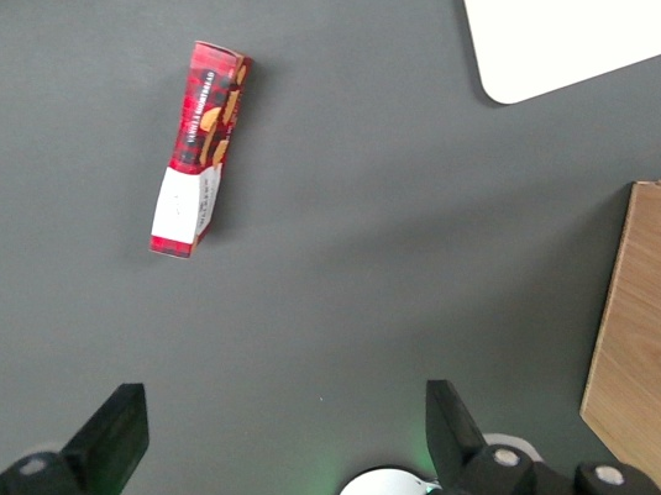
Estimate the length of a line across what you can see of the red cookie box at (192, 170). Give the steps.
Real span ≈ 21.7 cm
Endpoints: (172, 255), (223, 49)
Span in the image = √((223 - 172)² + (255 - 49)²) = 212 px
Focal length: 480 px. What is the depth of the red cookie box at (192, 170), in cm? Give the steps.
Distance = focal length × real span / span in the image = 480 × 21.7 / 212 = 49.1 cm
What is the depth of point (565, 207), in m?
0.603
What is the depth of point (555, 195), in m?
0.597
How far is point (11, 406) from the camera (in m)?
0.649
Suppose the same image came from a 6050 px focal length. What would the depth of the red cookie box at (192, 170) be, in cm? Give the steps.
Distance = focal length × real span / span in the image = 6050 × 21.7 / 212 = 619.3 cm
